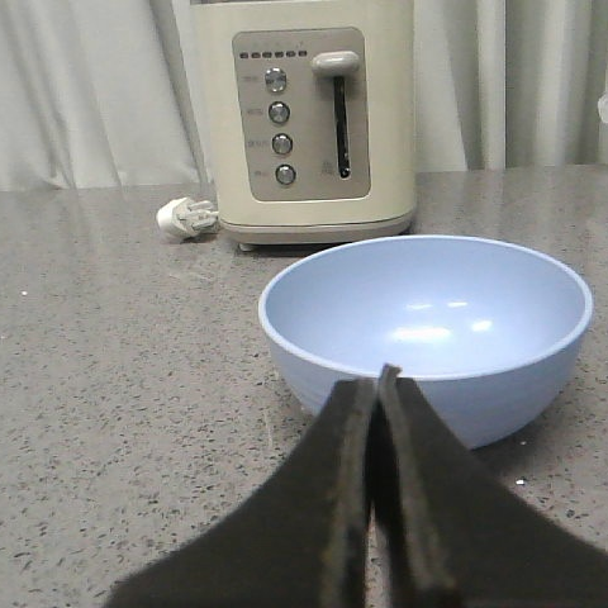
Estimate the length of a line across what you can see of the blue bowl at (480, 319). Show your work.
Physical size ≈ 12.5 cm
Edges: (262, 295), (572, 363)
Size in pixels = sqrt((572 - 262)^2 + (363 - 295)^2) = 317 px
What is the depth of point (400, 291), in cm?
31.7
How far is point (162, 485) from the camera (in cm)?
23.8
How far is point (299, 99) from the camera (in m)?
0.41
